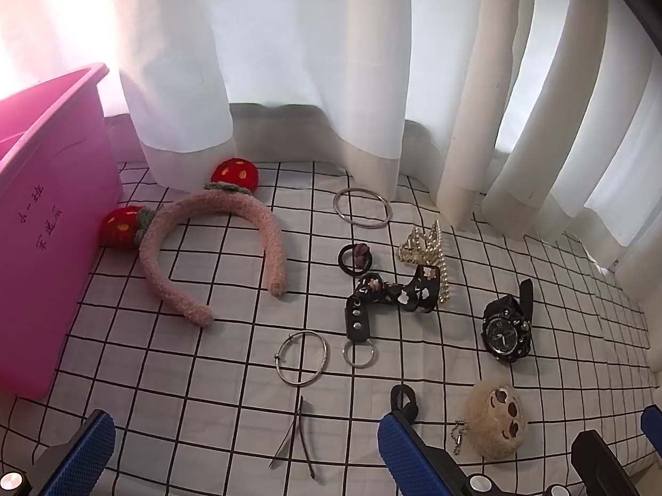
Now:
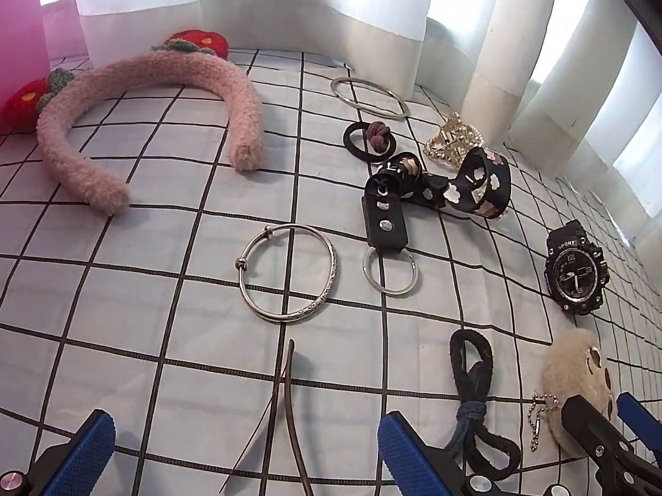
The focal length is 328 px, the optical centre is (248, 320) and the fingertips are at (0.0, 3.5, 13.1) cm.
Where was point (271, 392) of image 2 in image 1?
[292, 421]
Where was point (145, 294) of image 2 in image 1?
[228, 374]
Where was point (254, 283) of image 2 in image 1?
[283, 366]
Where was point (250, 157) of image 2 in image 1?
[279, 289]
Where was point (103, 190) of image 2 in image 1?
[199, 316]
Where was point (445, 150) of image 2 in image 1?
[410, 254]
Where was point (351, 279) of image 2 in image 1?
[336, 360]
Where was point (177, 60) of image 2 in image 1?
[224, 198]
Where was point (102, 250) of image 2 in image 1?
[200, 348]
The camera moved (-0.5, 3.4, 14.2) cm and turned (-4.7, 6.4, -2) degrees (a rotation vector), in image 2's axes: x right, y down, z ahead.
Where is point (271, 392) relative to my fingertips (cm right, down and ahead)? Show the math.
Match in image 1: (292, 421)
Lens distortion: too large to triangulate
Depth by eye ≈ 12.7 cm
Right of the camera = (x − centre x) × depth / focal length = (271 − 248) × 12.7 / 328 = 0.9 cm
Down from the camera = (y − centre y) × depth / focal length = (392 − 320) × 12.7 / 328 = 2.8 cm
From the fingertips = (right, down, depth) − fingertips = (0.9, 2.8, 12.7) − (0.0, 3.5, 13.1) = (0.9, -0.7, -0.4) cm
Between the fingers? yes
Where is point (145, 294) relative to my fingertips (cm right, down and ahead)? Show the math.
Match in image 1: (228, 374)
Lens distortion: small
With the camera's turn undone = (228, 374) rotated by (4.7, -6.4, 2) degrees = (190, 346)
Shift in y = 346 − 294 = 52 px
Pixels from centre = 346 − 320 = 26 px
Depth = (focal length × move down − pixels from centre × move ahead) / shift = (328 × 3.4 − 26 × 14.2) / 52 = (1115.2 − 369.2) / 52 = 746 / 52 = 14.3 cm
Right of the camera ≈ -4.7 cm
Down from the camera ≈ -1.2 cm
From the fingertips = (right, down, depth) − fingertips = (-4.7, -1.2, 14.3) − (0.0, 3.5, 13.1) = (-4.7, -4.7, 1.2) cm
Between the fingers? no
